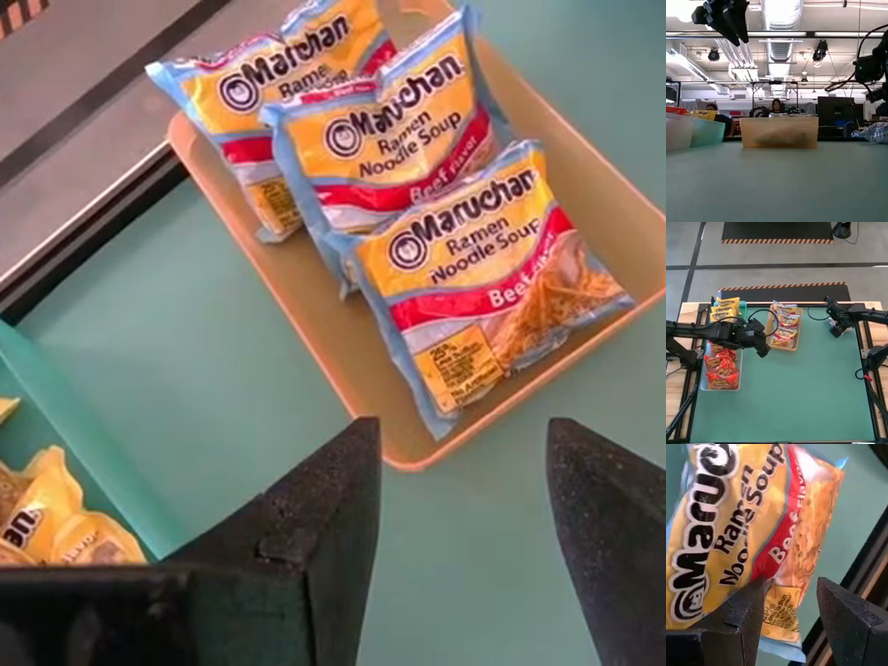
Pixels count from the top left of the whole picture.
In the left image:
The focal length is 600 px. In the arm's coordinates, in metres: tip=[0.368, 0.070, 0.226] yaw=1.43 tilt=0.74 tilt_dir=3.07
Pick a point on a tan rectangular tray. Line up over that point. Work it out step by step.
Tan rectangular tray: at (628, 193)
Going straight down, the gripper lands at: (456, 534)
Offset right in the image ~ 0.092 m
Offset up in the image ~ 0.163 m
Image right, in the arm's axes = (cos(yaw), sin(yaw)) = (cos(1.43), sin(1.43)) = (0.140, 0.990)
Image up, in the arm's axes = (-sin(yaw), cos(yaw)) = (-0.990, 0.140)
Move = offset right * image right + offset up * image up = 0.092 * (0.140, 0.990) + 0.163 * (-0.990, 0.140) = (-0.148, 0.114) m
Goal = tip + move = (0.368, 0.070) + (-0.148, 0.114) = (0.220, 0.184) m
Length of the move = sqrt((-0.148)**2 + 0.114**2) = 0.187 m
Already lined up (within 0.02 m)? 0.187 >= 0.02, so no
